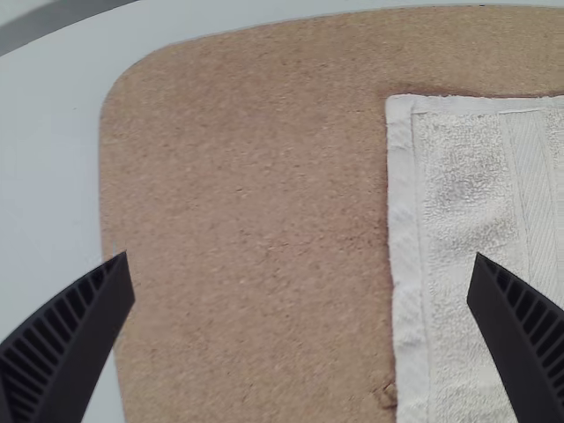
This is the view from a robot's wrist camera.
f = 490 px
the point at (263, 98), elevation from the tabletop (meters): 0.00
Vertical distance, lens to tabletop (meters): 0.21
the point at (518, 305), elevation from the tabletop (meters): 0.10
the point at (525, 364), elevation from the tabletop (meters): 0.11
